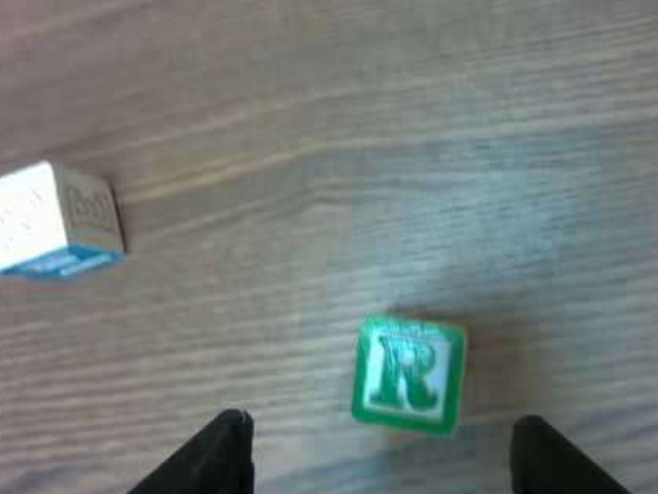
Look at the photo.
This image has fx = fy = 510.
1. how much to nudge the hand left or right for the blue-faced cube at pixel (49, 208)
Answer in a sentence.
Centering the tool tip on the blue-faced cube at pixel (49, 208) calls for a sideways translation of 116 millimetres to the left.
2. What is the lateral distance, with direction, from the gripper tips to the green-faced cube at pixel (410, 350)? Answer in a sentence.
To be in line with the green-faced cube at pixel (410, 350), the fingertips should slide 3 millimetres to the right.
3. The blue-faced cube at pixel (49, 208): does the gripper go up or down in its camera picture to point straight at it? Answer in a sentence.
Judging by the wrist camera, the tool tip reaches alignment with the blue-faced cube at pixel (49, 208) by moving up.
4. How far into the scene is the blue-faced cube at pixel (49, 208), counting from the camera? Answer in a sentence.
Judging by eye, the blue-faced cube at pixel (49, 208) is 167 millimetres from the camera.
